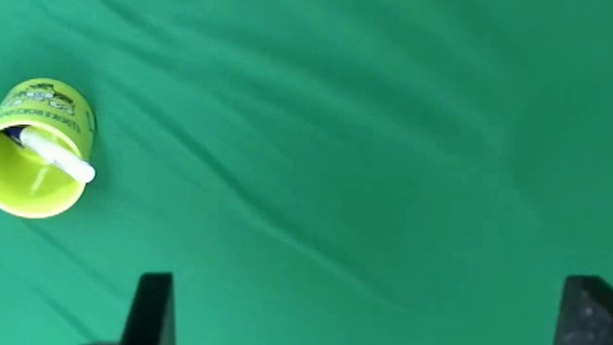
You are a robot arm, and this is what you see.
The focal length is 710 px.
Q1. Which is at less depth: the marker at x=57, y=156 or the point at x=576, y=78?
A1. I'd say the marker at x=57, y=156.

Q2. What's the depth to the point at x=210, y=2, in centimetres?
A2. 60.1 centimetres, roughly.

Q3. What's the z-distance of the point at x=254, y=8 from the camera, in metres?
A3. Somewhere near 0.609 metres.

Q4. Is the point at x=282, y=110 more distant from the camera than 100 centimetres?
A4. No

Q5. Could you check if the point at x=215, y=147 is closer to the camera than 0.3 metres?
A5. No

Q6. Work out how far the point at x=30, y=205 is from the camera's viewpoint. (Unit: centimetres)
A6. It's about 56.9 centimetres away.

